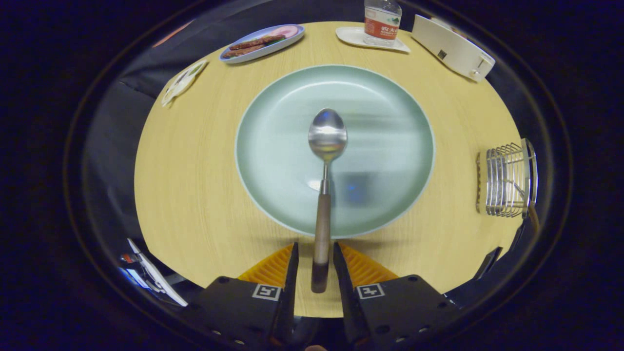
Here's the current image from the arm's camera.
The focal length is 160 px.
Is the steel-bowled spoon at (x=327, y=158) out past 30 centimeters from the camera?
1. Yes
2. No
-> 2.
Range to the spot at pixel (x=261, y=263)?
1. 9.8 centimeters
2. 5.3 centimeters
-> 1.
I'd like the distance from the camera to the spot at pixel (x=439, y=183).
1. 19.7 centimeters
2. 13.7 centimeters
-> 2.
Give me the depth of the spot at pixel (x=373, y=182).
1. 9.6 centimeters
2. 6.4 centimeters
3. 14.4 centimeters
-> 3.
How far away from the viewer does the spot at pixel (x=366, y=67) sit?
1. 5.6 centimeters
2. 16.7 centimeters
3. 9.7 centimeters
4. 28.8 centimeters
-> 2.
